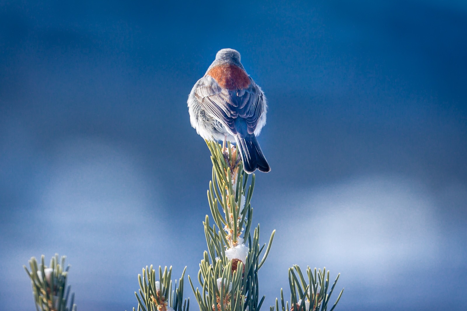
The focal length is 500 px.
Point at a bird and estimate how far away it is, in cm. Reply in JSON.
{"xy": [230, 108], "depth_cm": 50.5}
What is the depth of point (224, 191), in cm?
34.7
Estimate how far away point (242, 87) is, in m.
0.542
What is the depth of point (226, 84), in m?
0.543
